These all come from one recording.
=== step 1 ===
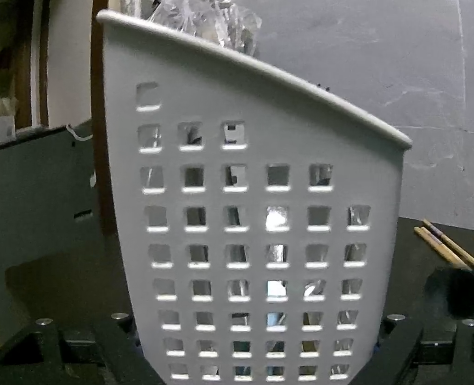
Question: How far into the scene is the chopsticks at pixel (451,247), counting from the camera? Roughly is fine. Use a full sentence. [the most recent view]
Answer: Relative to the camera, the chopsticks at pixel (451,247) sit at a depth of 35 cm.

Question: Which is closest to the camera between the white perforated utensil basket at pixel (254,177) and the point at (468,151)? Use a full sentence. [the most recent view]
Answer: Of the white perforated utensil basket at pixel (254,177) and the point at (468,151), the one in front from the camera's view is the white perforated utensil basket at pixel (254,177).

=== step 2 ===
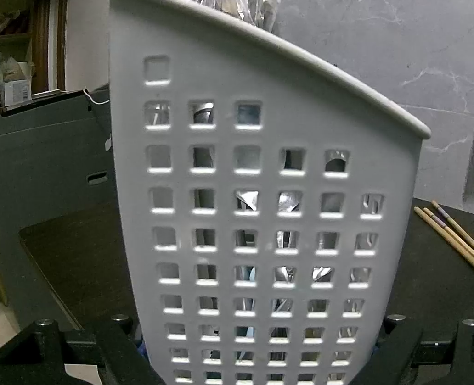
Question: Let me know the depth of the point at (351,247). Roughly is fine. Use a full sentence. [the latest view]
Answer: Looking through the camera, the point at (351,247) is about 8 cm away.

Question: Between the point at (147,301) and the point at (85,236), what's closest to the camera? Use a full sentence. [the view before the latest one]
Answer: For the point at (147,301) versus the point at (85,236), closer to the camera is the point at (147,301).

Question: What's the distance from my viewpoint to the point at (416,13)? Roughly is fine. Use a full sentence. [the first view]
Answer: The point at (416,13) has a depth from the camera of 42 cm.

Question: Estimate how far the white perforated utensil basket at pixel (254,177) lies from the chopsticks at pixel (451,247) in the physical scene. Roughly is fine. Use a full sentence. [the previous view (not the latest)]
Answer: As the crow flies, the chopsticks at pixel (451,247) to the white perforated utensil basket at pixel (254,177) is 38 cm.

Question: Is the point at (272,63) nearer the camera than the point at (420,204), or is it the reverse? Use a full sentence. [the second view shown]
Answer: Weighing the point at (272,63) against the point at (420,204) for camera distance, the nearer is the point at (272,63).

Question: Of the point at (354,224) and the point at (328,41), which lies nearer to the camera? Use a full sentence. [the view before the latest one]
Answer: From the camera's viewpoint, the closer of the point at (354,224) and the point at (328,41) is the point at (354,224).

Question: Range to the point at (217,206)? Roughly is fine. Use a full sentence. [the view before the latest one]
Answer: From where the picture was taken, the point at (217,206) is about 8 cm away.

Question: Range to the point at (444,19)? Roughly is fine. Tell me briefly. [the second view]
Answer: The scene depth at the point at (444,19) is 40 cm.

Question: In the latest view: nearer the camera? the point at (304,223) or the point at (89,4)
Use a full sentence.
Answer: Of the two, the point at (304,223) and the point at (89,4), the one nearest the camera is the point at (304,223).

